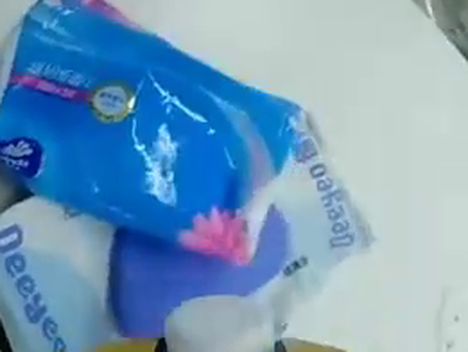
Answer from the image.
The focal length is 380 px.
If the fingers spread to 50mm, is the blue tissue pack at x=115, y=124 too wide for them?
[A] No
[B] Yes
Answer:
[B] Yes
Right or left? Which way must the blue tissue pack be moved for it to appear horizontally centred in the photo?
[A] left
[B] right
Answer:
[B] right
